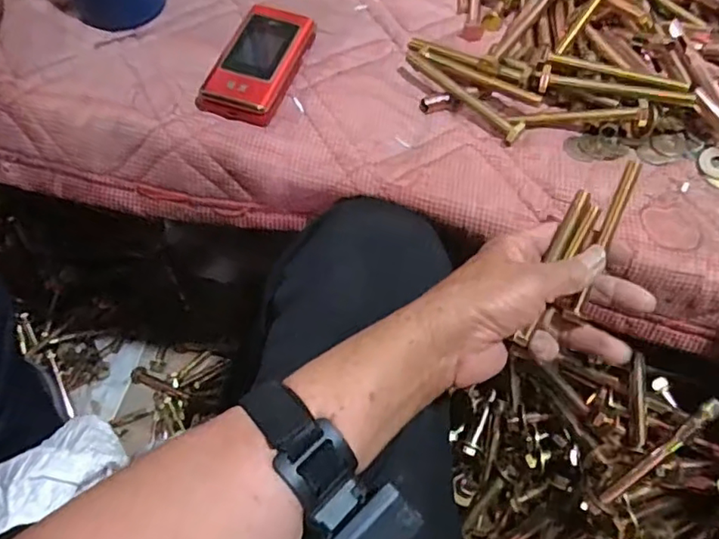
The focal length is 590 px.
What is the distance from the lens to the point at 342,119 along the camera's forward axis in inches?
17.22

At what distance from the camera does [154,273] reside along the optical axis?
907 mm

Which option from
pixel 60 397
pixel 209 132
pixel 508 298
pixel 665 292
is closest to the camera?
pixel 508 298

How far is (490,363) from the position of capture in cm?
35.3

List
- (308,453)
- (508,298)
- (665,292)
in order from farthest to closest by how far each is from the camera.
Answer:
(665,292)
(508,298)
(308,453)

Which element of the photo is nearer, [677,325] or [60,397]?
[677,325]

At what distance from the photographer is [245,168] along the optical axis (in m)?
0.439

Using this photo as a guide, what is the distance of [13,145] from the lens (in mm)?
481

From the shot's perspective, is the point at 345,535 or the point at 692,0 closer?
the point at 345,535

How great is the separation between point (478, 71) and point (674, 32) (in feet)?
0.498

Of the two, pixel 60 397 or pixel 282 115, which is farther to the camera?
pixel 60 397

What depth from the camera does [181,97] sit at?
450 mm

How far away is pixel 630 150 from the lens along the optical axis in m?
0.423

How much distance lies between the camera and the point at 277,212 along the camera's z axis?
1.523 feet

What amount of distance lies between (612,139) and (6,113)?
47.2cm

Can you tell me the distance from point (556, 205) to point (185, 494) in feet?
0.964

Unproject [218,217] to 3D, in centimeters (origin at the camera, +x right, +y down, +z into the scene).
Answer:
(-11.4, -4.2, 47.6)

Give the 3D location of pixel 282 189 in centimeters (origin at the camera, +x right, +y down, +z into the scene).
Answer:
(-5.8, -6.0, 44.1)

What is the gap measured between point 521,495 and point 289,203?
0.305 meters

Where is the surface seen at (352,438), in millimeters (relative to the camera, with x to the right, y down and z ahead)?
(-4, 87, 302)

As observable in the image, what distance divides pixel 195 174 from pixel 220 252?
1.526 feet

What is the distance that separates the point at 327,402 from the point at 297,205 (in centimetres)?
19.4

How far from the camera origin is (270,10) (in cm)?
47.6
